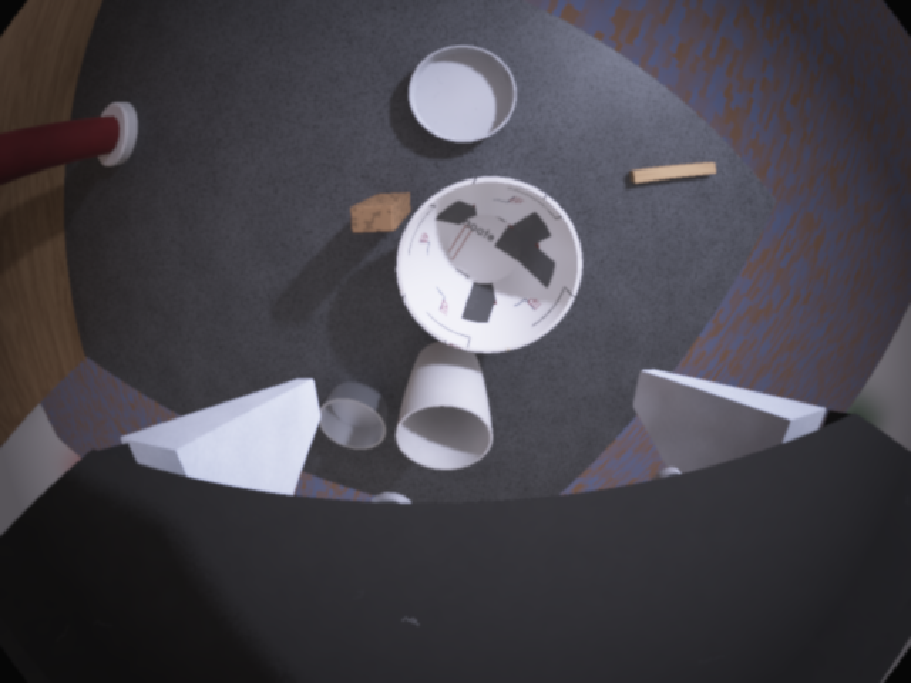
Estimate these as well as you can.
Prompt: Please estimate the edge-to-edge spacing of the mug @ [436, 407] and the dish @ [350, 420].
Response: 3.3 cm

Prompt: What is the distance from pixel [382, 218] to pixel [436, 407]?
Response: 24.6 cm

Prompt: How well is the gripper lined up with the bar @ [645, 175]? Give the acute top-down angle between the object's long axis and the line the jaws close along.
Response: 16 degrees

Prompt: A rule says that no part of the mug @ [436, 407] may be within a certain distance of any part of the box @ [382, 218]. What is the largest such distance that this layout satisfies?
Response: 14.5 cm

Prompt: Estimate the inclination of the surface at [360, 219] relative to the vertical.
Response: 90 degrees

